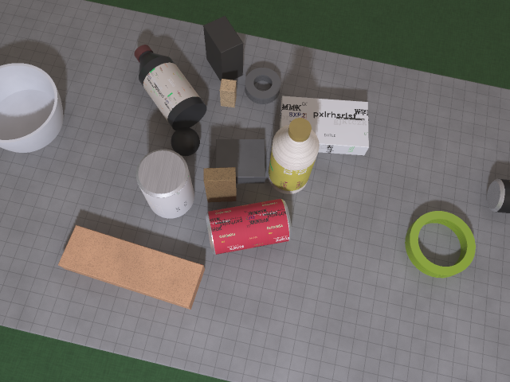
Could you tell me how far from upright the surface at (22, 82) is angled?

approx. 13 degrees

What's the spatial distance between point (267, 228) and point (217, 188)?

approx. 3.8 in

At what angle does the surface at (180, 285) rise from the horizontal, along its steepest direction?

approx. 0 degrees

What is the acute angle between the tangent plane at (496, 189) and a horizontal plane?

approx. 88 degrees

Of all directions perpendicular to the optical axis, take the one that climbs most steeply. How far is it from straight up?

approx. 70 degrees

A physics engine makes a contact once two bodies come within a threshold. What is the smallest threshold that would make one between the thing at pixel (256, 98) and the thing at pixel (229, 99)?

approx. 0.7 in

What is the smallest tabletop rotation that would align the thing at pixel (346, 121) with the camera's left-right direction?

approx. 4 degrees

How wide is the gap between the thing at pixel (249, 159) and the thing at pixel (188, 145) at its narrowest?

approx. 1.0 in

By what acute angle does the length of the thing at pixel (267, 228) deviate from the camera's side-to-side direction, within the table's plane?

approx. 11 degrees

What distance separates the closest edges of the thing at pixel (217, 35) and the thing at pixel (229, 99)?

approx. 0.8 in

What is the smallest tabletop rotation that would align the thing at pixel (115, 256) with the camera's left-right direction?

approx. 17 degrees

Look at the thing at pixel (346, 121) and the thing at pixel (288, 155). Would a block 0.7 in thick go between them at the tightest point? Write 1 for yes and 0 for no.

0

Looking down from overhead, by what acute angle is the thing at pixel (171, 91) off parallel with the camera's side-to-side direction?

approx. 55 degrees

